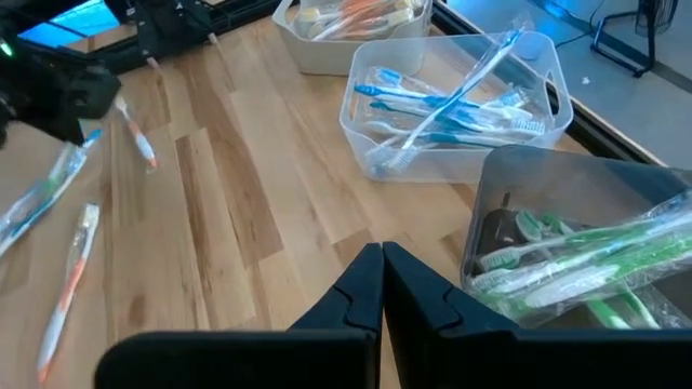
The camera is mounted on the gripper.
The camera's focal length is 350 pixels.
[request] Camera distance of the point at (142, 201) (centimeters)? Return JSON.
[reply] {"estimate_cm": 41.5}
[request] Camera distance of the point at (511, 61) (centimeters)? Return JSON.
[reply] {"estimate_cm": 39.1}
[request] Camera distance of the bins at (541, 76) (centimeters)? Return JSON.
[reply] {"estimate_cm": 35.0}
[request] Camera distance of the point at (268, 51) (centimeters)? Return JSON.
[reply] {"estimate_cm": 55.3}
[request] Camera distance of the point at (144, 69) (centimeters)? Return JSON.
[reply] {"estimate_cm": 58.2}
[request] Camera distance of the point at (514, 168) (centimeters)? Return JSON.
[reply] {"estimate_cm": 28.8}
